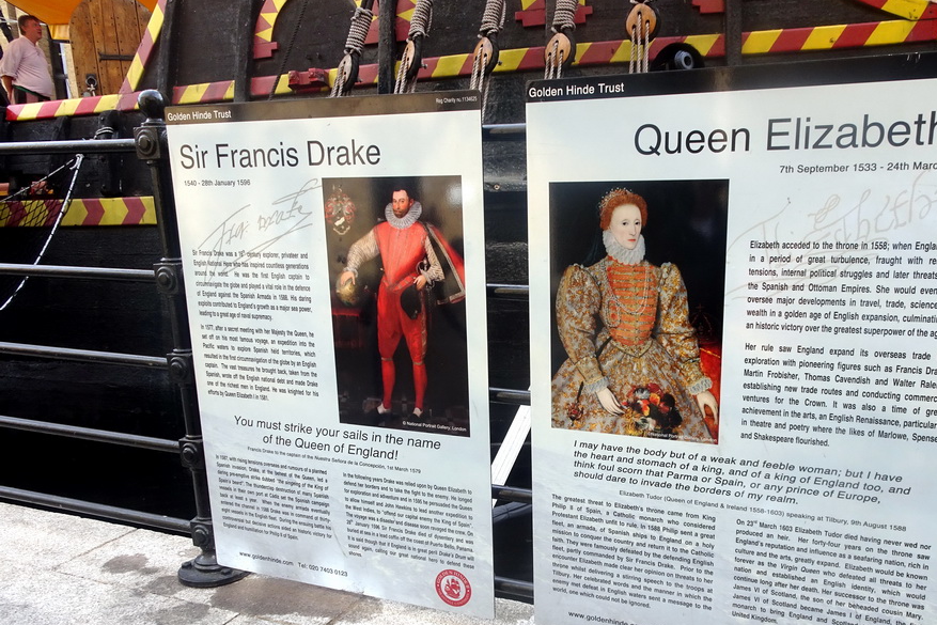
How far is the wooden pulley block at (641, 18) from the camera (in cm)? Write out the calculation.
Endpoints: (638, 3), (638, 38)
Physical span ≈ 16.9 cm
Span in the image = 38 - 3 = 35 px
Focal length ≈ 730 px
Distance from the camera = focal length · physical span / span in the image = 730 · 16.9 / 35 = 352.5 cm
